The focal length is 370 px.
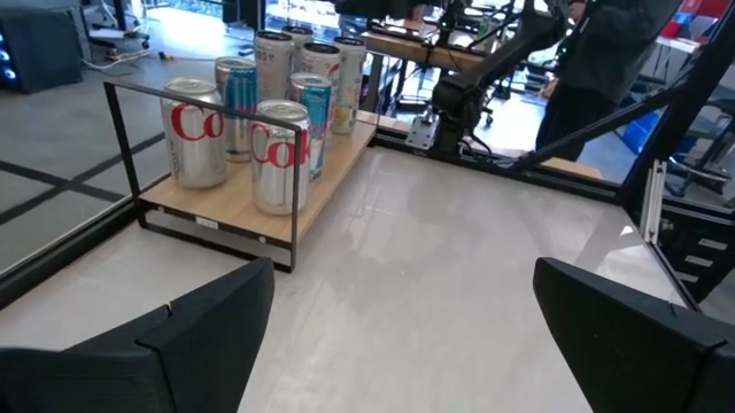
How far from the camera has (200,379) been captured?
0.07 metres

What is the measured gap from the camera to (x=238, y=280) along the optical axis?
89mm

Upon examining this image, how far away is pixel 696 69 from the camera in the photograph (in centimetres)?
58.5

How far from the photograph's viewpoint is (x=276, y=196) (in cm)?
42.1

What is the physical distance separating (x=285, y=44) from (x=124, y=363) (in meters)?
0.56

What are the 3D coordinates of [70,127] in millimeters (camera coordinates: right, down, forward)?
(-1826, -502, 2237)

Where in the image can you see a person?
(597, 57)

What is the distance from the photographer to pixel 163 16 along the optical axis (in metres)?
3.95

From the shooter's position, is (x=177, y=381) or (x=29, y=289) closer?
(x=177, y=381)

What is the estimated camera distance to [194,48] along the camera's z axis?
11.201ft

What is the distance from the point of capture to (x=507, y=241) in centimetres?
56.4

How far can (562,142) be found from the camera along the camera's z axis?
69.8 cm

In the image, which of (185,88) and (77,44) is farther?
(77,44)

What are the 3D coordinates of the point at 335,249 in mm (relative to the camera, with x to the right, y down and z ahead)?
(-46, 51, 485)

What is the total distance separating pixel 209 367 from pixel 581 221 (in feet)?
2.31

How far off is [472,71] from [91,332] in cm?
70.1

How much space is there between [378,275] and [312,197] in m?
0.13

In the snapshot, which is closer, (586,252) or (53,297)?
(53,297)
